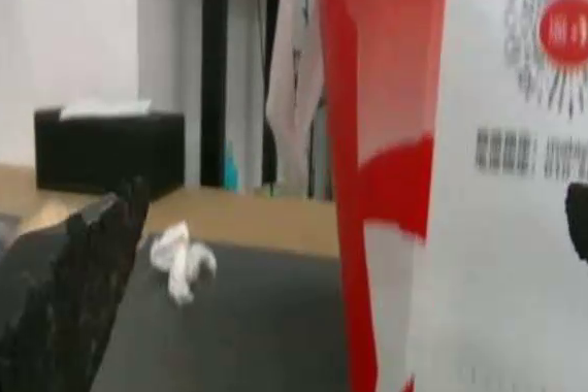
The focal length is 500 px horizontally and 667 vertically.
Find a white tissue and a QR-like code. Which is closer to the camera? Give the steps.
White tissue: at (177, 257), depth ≈ 49.8 cm
QR-like code: at (503, 151), depth ≈ 19.2 cm
Comparison: 19.2 < 49.8
Closer: QR-like code
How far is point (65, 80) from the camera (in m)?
0.942
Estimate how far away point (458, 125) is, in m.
0.198
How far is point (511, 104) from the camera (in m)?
0.191
